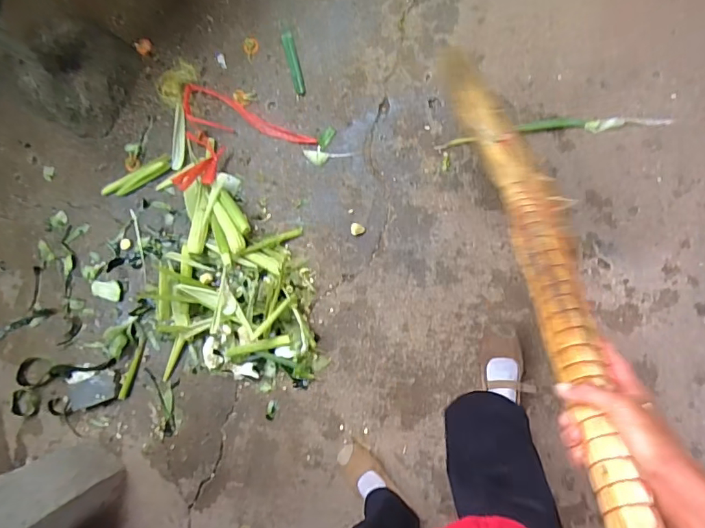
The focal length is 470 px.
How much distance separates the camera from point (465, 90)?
0.85 m

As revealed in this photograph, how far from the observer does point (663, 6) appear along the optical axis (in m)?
1.06

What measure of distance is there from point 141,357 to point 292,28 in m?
0.93

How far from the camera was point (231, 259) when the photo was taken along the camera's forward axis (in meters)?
1.16

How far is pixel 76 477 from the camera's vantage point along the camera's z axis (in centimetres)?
109.5

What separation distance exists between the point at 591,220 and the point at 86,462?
1340 mm

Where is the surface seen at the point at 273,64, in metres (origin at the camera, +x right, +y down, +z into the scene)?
(-0.197, -0.499, 1.177)

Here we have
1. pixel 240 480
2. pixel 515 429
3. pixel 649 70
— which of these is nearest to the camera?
pixel 515 429

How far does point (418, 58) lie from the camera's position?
3.694 ft

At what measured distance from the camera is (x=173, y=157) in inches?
47.75

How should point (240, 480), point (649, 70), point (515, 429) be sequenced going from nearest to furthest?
point (515, 429), point (649, 70), point (240, 480)

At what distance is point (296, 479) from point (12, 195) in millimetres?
1049

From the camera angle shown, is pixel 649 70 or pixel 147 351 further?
pixel 147 351

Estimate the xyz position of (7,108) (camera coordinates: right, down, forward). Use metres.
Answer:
(-0.916, -0.414, 1.249)

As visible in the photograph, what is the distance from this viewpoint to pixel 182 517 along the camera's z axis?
1.21 metres

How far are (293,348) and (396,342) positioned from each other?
0.25m

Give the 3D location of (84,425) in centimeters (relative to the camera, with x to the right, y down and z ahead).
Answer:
(-71.8, 43.3, 126.2)

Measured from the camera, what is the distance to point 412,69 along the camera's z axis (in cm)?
112.9

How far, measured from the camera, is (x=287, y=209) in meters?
1.18

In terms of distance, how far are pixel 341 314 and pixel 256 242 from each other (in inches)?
10.86

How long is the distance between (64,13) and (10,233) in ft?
1.96

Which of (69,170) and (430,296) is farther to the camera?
(69,170)
